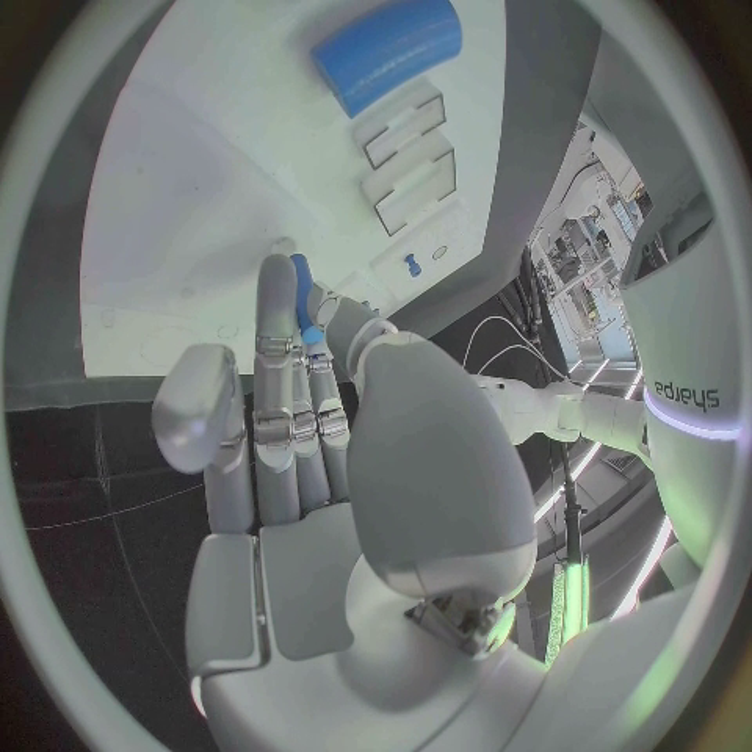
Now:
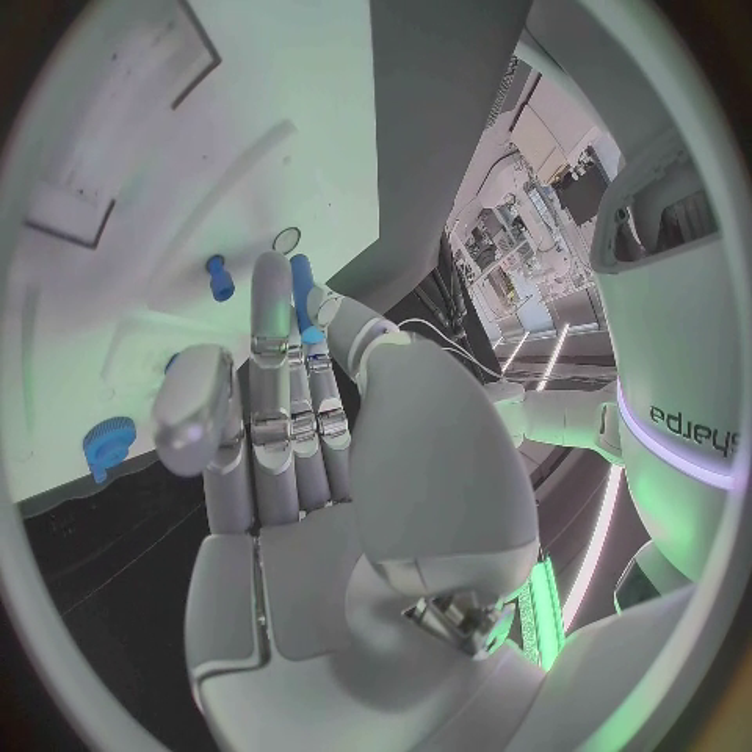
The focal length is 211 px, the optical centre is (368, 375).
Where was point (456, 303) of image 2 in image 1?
[533, 311]
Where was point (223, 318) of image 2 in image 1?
[389, 286]
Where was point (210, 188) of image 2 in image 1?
[418, 221]
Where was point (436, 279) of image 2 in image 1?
[516, 287]
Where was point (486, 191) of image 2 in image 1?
[569, 201]
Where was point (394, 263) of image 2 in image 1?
[485, 270]
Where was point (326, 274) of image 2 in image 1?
[445, 272]
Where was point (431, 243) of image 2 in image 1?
[516, 254]
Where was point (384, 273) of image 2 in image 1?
[478, 276]
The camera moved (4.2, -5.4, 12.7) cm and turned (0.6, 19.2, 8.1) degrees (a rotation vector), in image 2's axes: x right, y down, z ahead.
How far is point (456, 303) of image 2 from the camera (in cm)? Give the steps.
In image 1: (533, 311)
Lens distortion: too large to triangulate
Depth ≈ 64.4 cm
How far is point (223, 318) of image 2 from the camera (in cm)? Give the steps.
In image 1: (389, 286)
Lens distortion: too large to triangulate
Depth ≈ 14.9 cm
